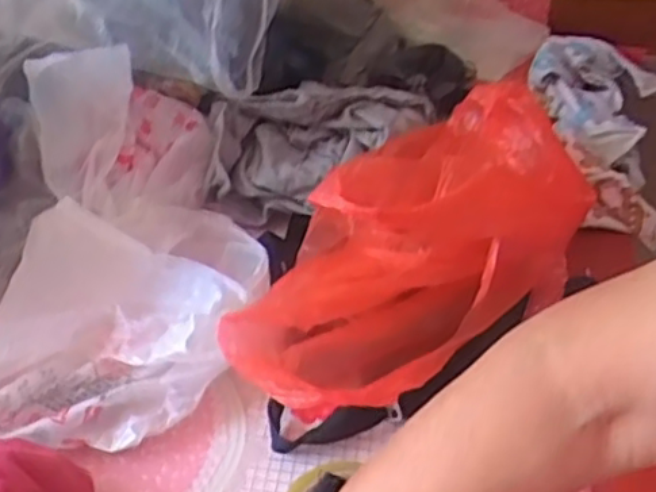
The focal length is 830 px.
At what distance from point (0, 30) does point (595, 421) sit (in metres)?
0.743

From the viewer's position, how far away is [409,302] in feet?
2.345

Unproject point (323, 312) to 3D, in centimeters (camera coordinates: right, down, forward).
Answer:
(-0.3, 5.4, 66.7)

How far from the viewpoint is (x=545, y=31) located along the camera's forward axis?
111.0 centimetres

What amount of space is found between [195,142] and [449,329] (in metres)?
0.339

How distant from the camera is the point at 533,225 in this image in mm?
754

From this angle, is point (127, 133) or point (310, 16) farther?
point (310, 16)

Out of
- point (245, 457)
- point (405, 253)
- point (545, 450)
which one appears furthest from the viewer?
point (405, 253)

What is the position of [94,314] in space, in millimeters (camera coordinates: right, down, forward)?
(-211, 62, 741)

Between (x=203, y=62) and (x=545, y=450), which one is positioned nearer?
(x=545, y=450)

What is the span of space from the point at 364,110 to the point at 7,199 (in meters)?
0.391

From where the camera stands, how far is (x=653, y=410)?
340 millimetres

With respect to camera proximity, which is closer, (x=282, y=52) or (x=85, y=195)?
(x=85, y=195)

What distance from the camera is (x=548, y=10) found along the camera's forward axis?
3.843ft

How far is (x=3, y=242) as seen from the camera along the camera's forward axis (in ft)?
2.721

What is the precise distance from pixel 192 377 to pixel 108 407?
0.243 ft

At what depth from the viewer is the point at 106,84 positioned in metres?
0.845

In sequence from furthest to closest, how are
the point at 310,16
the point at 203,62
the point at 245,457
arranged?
1. the point at 310,16
2. the point at 203,62
3. the point at 245,457

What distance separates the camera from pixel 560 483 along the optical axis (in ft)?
1.231

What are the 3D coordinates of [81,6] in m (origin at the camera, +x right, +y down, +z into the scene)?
(-0.263, -0.257, 0.878)

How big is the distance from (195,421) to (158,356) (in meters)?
0.067

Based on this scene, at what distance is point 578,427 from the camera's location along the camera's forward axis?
36.0 cm

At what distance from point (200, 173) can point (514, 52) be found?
1.632 ft
